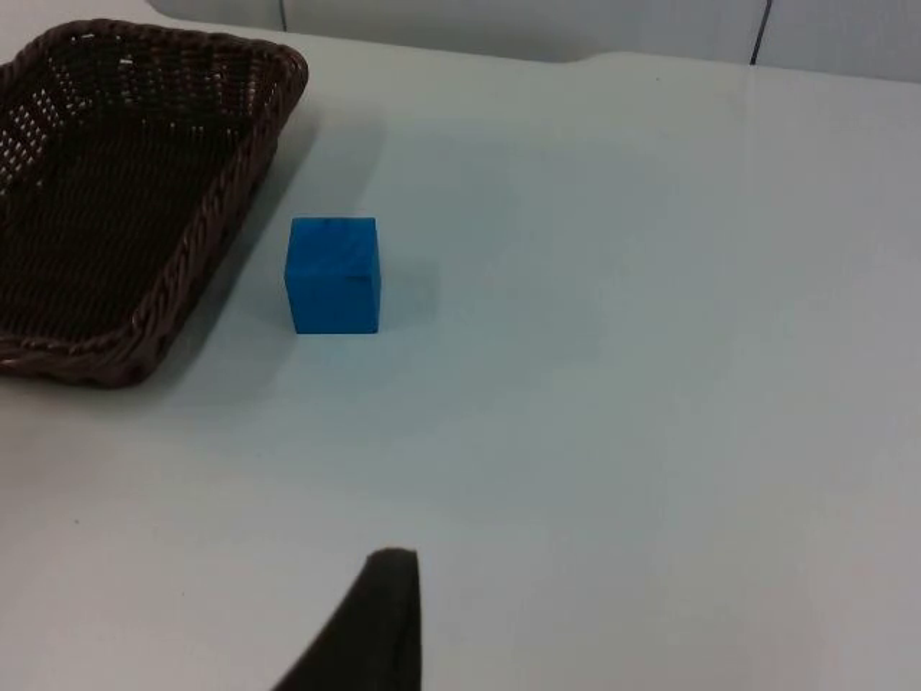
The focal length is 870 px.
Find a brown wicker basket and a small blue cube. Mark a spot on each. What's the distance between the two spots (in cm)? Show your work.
Brown wicker basket: pixel (138, 130), depth ≈ 59.3 cm
Small blue cube: pixel (334, 265), depth ≈ 47.0 cm
Difference across the image ≈ 18.1 cm
Depth difference = 59.3 − 47.0 = 12.3 cm
Distance = √(difference across the image² + depth difference²) = √(18.1² + 12.3²) = 21.9 cm
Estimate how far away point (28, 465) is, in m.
0.44
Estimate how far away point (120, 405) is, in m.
0.46
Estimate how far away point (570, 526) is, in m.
0.42
